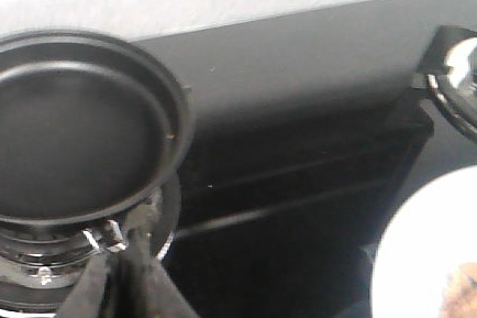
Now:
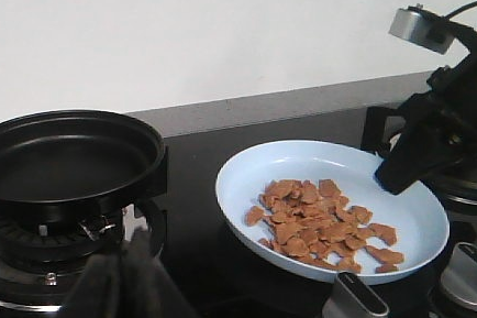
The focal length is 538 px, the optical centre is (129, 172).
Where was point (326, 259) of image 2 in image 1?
hidden
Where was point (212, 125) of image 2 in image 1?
[232, 10]
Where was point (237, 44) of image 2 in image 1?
out of view
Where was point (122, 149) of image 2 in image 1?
[130, 92]
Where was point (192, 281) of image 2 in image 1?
[212, 270]
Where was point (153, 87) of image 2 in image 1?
out of view
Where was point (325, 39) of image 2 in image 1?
out of view
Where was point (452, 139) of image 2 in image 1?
out of view
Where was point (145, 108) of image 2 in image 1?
out of view
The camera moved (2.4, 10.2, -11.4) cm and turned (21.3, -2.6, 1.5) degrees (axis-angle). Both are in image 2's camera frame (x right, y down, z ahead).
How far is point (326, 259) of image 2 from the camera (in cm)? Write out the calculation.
In image 1: hidden, so can't triangulate
Depth ≈ 42.5 cm
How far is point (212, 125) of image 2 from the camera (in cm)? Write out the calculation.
In image 1: (232, 10)
Lens distortion: small
Without the rotation = (232, 10) rotated by (-21.3, 2.6, -1.5) degrees = (252, 211)
Parallax in y = 211 − 125 = 86 px
Pixels from centre = 211 − 172 = 39 px
Depth = (focal length × move down − pixels from centre × move ahead) / parallax = (538 × 10.2 − 39 × (-11.4)) / 86 = (5487.6 − (-444.6)) / 86 = 5932.2 / 86 = 69.0 cm
